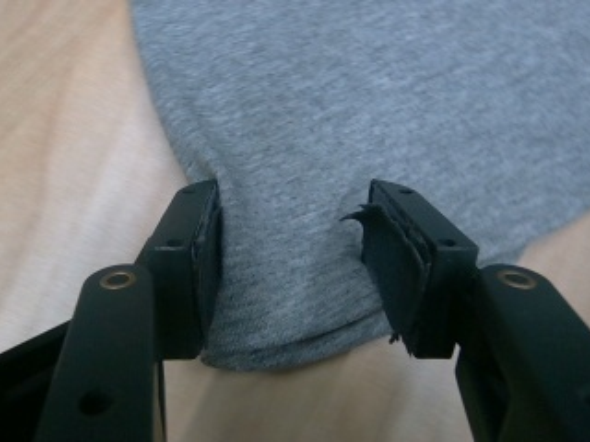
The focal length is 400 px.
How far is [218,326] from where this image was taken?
95 mm

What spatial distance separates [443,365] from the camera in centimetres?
10.8

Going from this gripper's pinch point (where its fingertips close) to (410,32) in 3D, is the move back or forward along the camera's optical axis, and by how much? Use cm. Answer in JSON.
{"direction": "forward", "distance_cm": 2.3}

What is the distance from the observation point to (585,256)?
4.98 inches

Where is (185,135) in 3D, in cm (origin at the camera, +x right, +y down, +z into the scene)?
(-2.9, -2.3, 10.5)

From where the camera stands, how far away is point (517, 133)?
12.7cm

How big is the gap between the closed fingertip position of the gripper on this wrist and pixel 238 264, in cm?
2.2

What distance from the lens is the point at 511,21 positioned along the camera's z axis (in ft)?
0.476

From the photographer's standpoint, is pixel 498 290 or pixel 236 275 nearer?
pixel 498 290

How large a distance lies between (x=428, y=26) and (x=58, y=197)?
0.130 meters

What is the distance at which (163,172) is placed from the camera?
11.0 centimetres

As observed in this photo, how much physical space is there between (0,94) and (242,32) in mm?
78

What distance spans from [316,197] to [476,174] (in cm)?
4.9

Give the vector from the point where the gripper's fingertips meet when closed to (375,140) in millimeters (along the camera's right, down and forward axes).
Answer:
(21, -25, 4)

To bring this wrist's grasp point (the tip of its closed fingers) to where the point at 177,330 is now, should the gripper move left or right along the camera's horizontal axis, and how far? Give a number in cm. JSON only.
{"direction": "left", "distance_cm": 2.4}

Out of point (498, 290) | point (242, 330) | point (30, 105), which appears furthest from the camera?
point (30, 105)

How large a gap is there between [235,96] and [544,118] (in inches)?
3.84

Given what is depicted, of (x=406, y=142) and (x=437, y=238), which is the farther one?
(x=406, y=142)

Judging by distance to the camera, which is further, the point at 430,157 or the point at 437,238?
the point at 430,157

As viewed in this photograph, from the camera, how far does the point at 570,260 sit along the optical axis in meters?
0.123

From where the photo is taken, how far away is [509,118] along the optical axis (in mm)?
129

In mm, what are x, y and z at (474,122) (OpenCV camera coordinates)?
(54, -30, 126)

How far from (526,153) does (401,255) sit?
0.225 ft

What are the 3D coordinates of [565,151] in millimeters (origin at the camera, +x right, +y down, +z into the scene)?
(83, -21, 129)

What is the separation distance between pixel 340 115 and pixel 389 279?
0.052 metres

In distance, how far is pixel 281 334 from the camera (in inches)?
3.70

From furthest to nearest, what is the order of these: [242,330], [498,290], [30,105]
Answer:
[30,105]
[242,330]
[498,290]
